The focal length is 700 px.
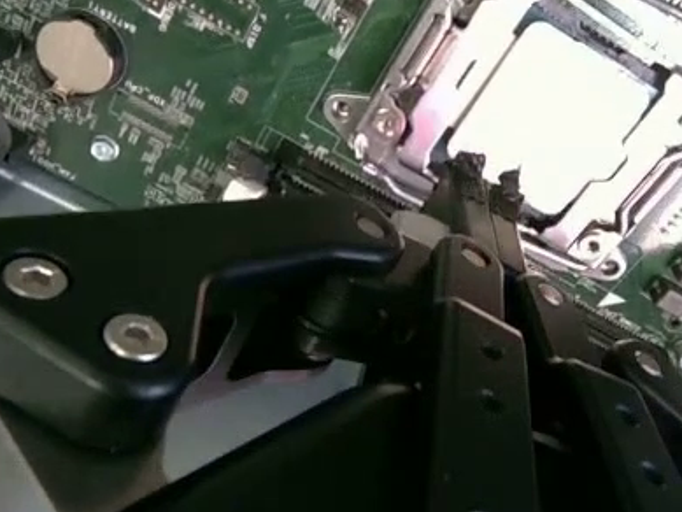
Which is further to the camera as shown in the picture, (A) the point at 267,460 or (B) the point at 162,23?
(B) the point at 162,23

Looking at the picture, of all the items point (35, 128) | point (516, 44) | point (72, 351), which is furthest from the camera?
point (35, 128)

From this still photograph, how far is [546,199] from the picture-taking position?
0.619ft

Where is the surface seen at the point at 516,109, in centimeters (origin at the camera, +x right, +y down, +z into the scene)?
(4.5, -3.8, 17.6)

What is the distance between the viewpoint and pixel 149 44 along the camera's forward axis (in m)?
0.189

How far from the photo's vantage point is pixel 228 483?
0.068m

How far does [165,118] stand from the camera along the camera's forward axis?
200 millimetres

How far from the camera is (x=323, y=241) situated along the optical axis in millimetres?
104

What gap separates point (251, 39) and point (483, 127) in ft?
0.212

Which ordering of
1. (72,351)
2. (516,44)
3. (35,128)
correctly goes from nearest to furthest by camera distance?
(72,351) < (516,44) < (35,128)

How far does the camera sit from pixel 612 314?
21.4cm

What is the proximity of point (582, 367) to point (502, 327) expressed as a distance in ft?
0.043

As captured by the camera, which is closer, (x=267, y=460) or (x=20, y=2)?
(x=267, y=460)

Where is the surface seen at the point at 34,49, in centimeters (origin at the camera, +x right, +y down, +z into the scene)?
(-8.1, -5.5, 19.4)

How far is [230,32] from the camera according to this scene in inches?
7.26

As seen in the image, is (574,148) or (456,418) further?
(574,148)

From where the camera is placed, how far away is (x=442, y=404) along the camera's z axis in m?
0.077

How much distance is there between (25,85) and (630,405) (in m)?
0.179

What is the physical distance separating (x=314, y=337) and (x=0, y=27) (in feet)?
0.461

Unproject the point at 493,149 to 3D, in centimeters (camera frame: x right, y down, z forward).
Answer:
(4.1, -2.8, 18.3)

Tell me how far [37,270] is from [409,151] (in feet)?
0.410

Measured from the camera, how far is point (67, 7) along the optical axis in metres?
0.187
